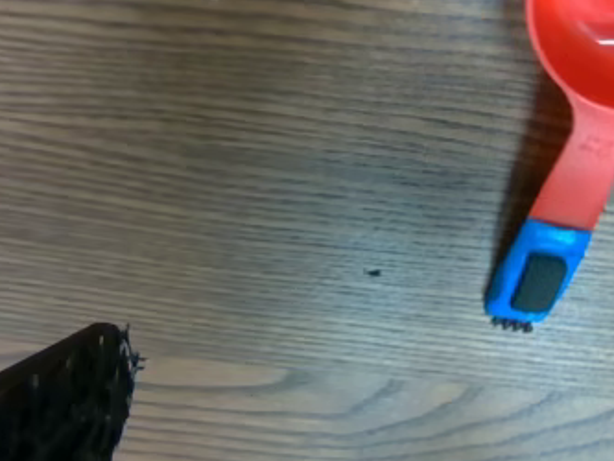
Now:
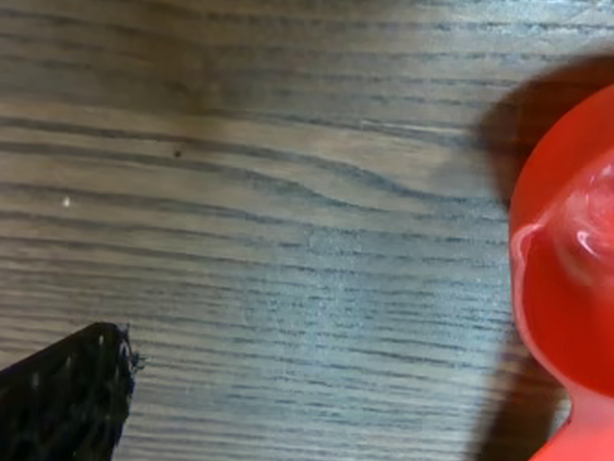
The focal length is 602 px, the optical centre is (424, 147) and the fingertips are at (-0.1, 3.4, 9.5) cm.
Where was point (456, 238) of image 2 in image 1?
[489, 18]
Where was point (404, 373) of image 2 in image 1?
[452, 138]
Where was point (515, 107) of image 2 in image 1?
out of view
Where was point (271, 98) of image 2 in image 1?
out of view
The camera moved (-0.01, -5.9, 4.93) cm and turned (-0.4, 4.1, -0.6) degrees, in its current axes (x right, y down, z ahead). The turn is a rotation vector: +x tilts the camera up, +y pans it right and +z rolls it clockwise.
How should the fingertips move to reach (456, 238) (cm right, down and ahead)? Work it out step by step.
Match in image 1: (489, 18)
Lens distortion: small
Corrected for the turn = (489, 18) rotated by (0.4, -4.1, 0.6) degrees = (447, 15)
Parallax in y = 15 - 238 = -223 px
Pixels from centre = 15 - 147 = -132 px
Depth = (focal length * move down - pixels from centre * move ahead) / parallax = (602 * (-5.9) - (-132) * 4.93) / (-223) = (-3551.8 - (-650.76)) / (-223) = -2901.04 / (-223) = 13.0 cm
Right of the camera = (x - centre x) * depth / focal length = (456 - 424) * 13.0 / 602 = 0.7 cm
Down from the camera = (y - centre y) * depth / focal length = (238 - 147) * 13.0 / 602 = 2.0 cm
From the fingertips = (right, down, depth) - fingertips = (0.7, 2.0, 13.0) - (-0.1, 3.4, 9.5) = (0.8, -1.4, 3.5) cm
Between the fingers? no
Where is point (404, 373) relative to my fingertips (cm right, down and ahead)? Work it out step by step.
Match in image 1: (452, 138)
Lens distortion: small
Corrected for the turn = (452, 138) rotated by (0.4, -4.1, 0.6) degrees = (409, 134)
Parallax in y = 134 - 373 = -239 px
Pixels from centre = 134 - 147 = -13 px
Depth = (focal length * move down - pixels from centre * move ahead) / parallax = (602 * (-5.9) - (-13) * 4.93) / (-239) = (-3551.8 - (-64.09)) / (-239) = -3487.71 / (-239) = 14.6 cm
Right of the camera = (x - centre x) * depth / focal length = (404 - 424) * 14.6 / 602 = -0.5 cm
Down from the camera = (y - centre y) * depth / focal length = (373 - 147) * 14.6 / 602 = 5.5 cm
From the fingertips = (right, down, depth) - fingertips = (-0.5, 5.5, 14.6) - (-0.1, 3.4, 9.5) = (-0.4, 2.1, 5.1) cm
Between the fingers? no
